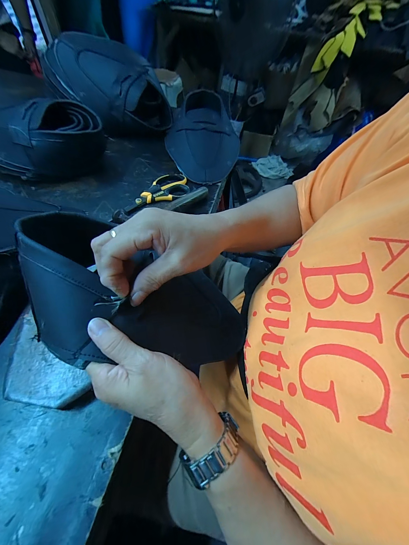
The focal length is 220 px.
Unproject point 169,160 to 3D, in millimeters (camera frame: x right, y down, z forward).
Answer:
(-82, -265, 531)

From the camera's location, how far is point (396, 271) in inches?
6.04

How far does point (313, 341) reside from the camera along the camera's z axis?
0.175 metres

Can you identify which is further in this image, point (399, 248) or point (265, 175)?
point (265, 175)

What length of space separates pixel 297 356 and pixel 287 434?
55 millimetres

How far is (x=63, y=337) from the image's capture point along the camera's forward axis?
7.59 inches

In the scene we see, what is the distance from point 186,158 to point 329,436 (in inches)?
20.78

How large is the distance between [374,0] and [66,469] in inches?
87.52

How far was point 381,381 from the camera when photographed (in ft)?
0.414

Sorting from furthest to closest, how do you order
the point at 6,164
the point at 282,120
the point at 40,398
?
the point at 282,120 → the point at 6,164 → the point at 40,398

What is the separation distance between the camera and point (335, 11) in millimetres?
1272

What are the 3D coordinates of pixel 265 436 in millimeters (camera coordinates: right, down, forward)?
(51, 136, 185)

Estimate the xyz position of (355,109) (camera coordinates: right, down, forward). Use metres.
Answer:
(1.025, -1.109, 1.516)

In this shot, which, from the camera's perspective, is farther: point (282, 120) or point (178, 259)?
point (282, 120)

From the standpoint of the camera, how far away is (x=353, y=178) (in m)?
0.232

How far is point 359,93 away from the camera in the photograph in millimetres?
1461

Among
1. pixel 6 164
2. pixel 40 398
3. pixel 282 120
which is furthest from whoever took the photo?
pixel 282 120

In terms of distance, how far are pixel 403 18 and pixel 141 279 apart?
2.088m

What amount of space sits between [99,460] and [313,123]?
202.7 cm

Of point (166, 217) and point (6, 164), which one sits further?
point (6, 164)

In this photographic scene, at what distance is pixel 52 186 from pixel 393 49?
6.421 ft

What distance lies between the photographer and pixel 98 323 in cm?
19.3

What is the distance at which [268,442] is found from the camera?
0.182 m
